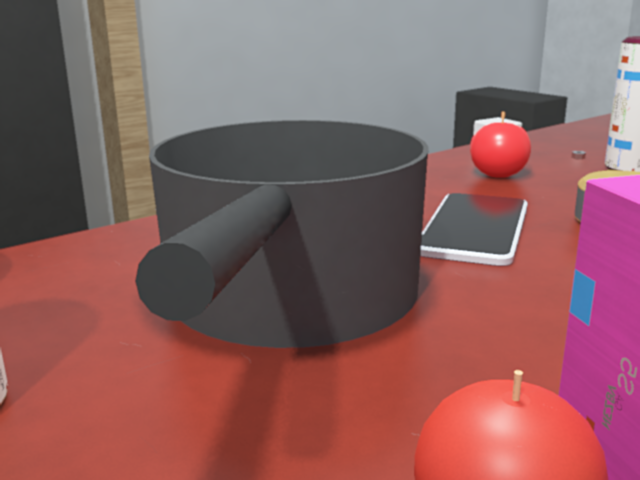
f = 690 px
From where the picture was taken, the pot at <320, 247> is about 36.1 centimeters away.
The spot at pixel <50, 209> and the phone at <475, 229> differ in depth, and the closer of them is the phone at <475, 229>.
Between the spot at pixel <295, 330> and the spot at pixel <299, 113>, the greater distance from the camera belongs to the spot at pixel <299, 113>.
